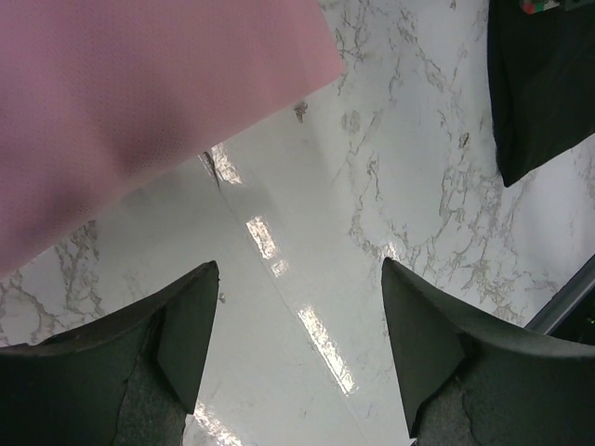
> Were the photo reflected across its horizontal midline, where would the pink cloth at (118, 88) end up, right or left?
left
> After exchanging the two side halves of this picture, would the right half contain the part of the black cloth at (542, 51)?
no
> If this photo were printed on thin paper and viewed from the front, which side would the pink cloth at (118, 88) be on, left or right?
left
